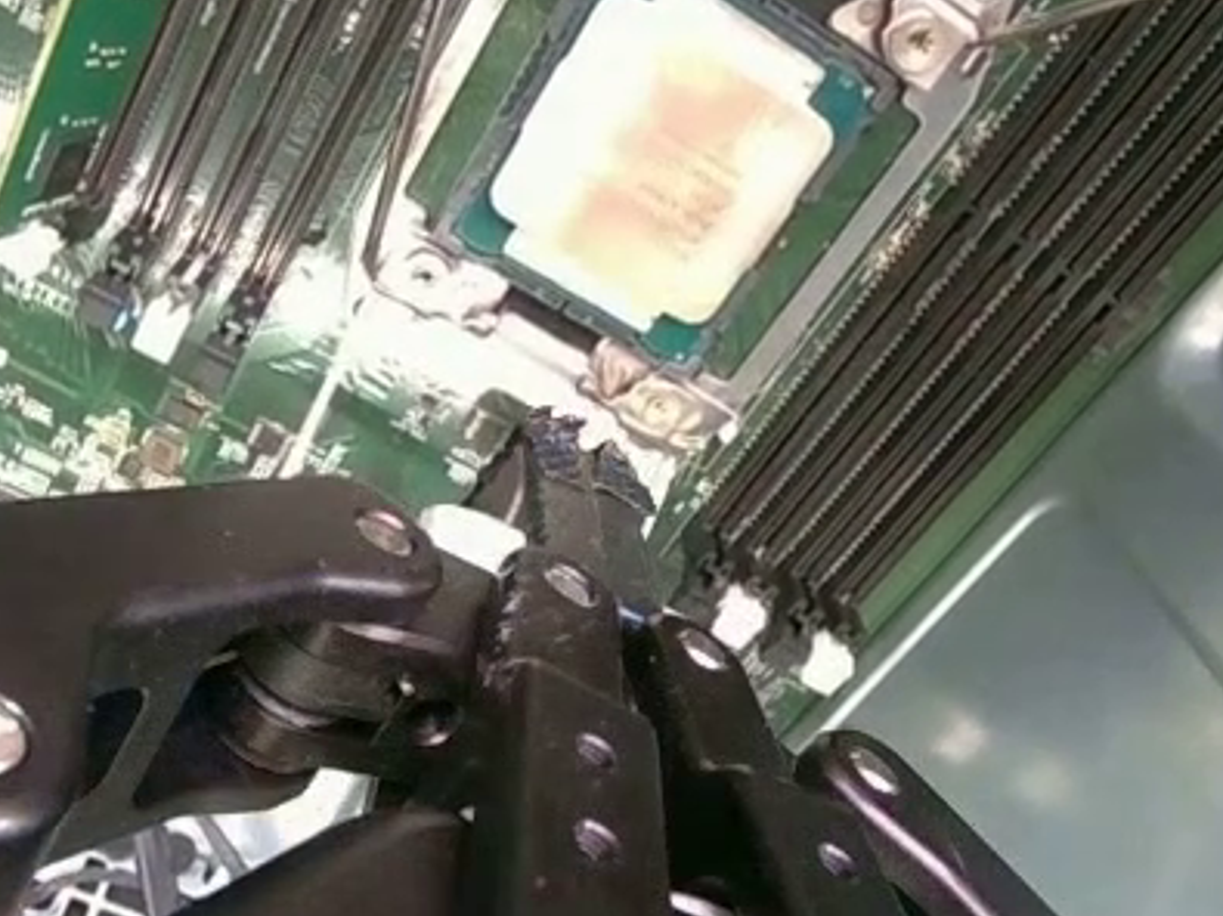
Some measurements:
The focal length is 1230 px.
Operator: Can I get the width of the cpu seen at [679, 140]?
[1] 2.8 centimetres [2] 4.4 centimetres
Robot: 2
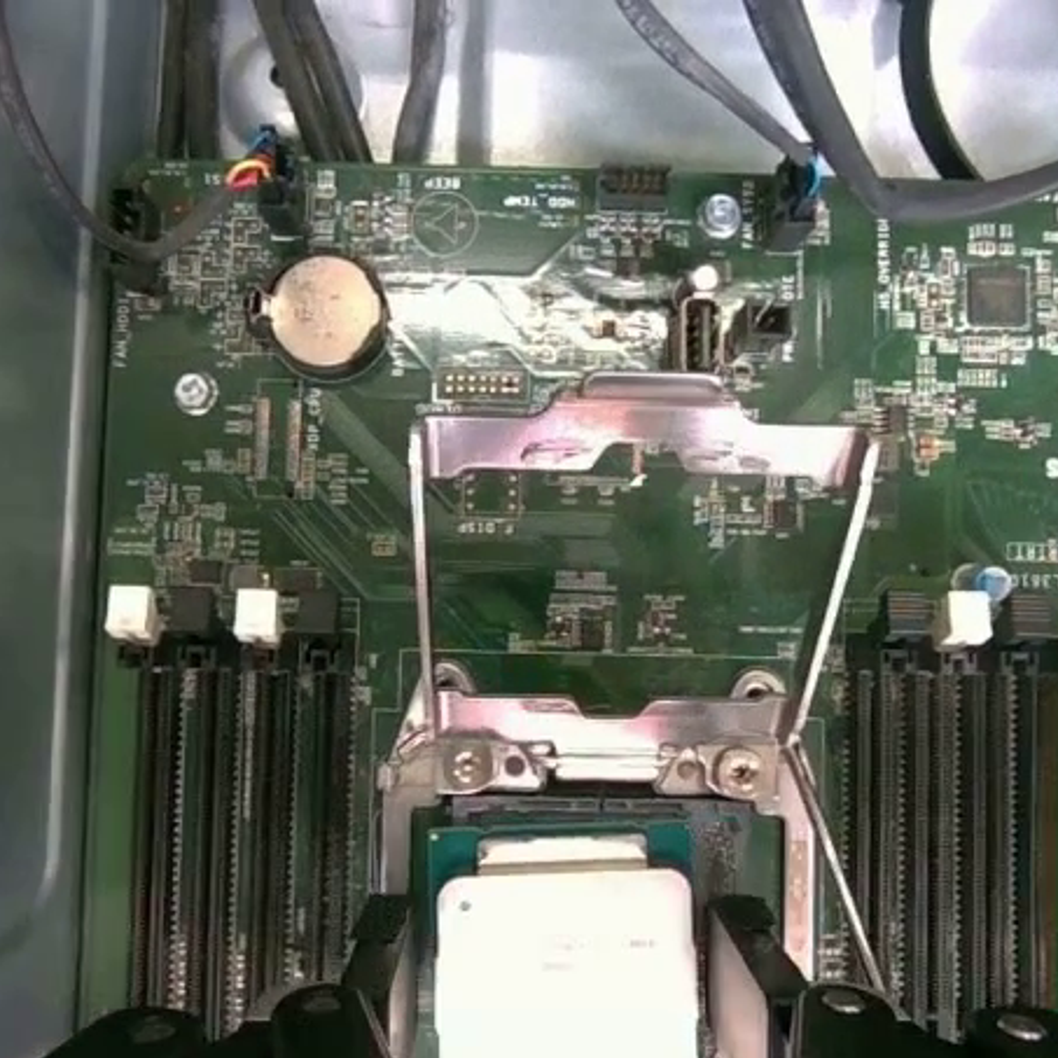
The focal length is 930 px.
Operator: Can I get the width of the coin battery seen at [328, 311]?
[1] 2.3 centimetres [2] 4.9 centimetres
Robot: 1
